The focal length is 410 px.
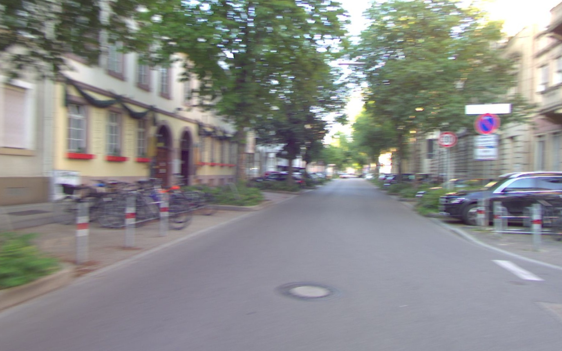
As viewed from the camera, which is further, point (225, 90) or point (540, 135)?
point (540, 135)

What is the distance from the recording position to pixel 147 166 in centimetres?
2039

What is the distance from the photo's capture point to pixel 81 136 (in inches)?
612

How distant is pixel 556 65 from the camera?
2094 centimetres

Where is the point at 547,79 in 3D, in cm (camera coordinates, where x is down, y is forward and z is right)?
(-479, 2204, 1367)

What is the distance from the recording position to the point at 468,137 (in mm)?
35687

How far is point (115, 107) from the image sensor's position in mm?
17512

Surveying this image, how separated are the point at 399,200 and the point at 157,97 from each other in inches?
586

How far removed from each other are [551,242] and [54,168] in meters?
14.6

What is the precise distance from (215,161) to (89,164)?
14.5 metres

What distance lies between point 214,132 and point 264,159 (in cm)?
1768

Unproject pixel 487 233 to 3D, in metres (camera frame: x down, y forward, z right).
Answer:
(1.44, 10.94, 5.30)

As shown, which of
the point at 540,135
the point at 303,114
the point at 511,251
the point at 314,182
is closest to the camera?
the point at 511,251

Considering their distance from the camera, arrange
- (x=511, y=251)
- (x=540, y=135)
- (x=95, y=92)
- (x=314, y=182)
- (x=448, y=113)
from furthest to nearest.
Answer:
(x=314, y=182)
(x=540, y=135)
(x=448, y=113)
(x=95, y=92)
(x=511, y=251)

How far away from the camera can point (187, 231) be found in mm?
9694

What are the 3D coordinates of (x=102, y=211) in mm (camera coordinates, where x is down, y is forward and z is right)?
(863, 9806, -4464)

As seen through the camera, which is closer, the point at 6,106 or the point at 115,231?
the point at 115,231

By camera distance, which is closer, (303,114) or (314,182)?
(303,114)

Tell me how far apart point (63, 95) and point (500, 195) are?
14976mm

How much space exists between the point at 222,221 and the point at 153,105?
1104 cm

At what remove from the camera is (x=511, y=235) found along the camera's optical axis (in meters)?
10.5

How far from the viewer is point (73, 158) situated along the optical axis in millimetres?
14859

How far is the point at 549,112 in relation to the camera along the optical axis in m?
19.1
